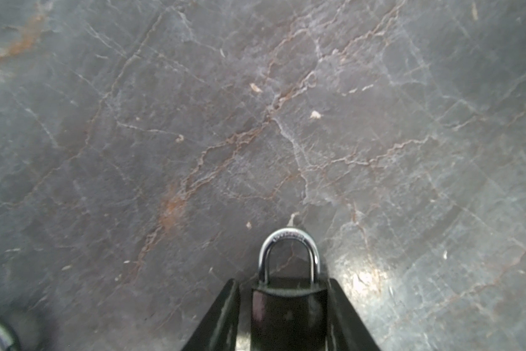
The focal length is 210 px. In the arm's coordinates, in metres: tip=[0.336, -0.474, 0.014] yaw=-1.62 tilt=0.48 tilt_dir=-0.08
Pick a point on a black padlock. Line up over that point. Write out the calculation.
Black padlock: at (288, 319)
Where the gripper would land: (278, 294)
Gap right in the picture ≈ 0.003 m
Gap up in the picture ≈ -0.004 m
Picture right, in the arm's axes = (cos(yaw), sin(yaw)) = (cos(-1.62), sin(-1.62)) = (-0.049, -0.999)
Picture up, in the arm's axes = (-sin(yaw), cos(yaw)) = (0.999, -0.049)
Move = gap right × picture right + gap up × picture up = 0.003 × (-0.049, -0.999) + (-0.004) × (0.999, -0.049) = (-0.004, -0.003) m
Target = tip + move = (0.336, -0.474) + (-0.004, -0.003) = (0.332, -0.477) m
Length of the move = √((-0.004)² + (-0.003)²) = 0.005 m
Lined up before the move (within 0.02 m)? 0.005 < 0.02, so yes
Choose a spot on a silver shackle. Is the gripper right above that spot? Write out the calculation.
Silver shackle: at (289, 241)
Where the gripper would land: (278, 294)
Gap right in the picture ≈ 0.006 m
Gap up in the picture ≈ 0.020 m
Picture right, in the arm's axes = (cos(yaw), sin(yaw)) = (cos(-1.62), sin(-1.62)) = (-0.049, -0.999)
Picture up, in the arm's axes = (-sin(yaw), cos(yaw)) = (0.999, -0.049)
Move = gap right × picture right + gap up × picture up = 0.006 × (-0.049, -0.999) + 0.020 × (0.999, -0.049) = (0.020, -0.007) m
Target = tip + move = (0.336, -0.474) + (0.020, -0.007) = (0.356, -0.481) m
Length of the move = √(0.020² + (-0.007)²) = 0.021 m
Lined up (within 0.02 m)? 0.021 ≥ 0.02, so no
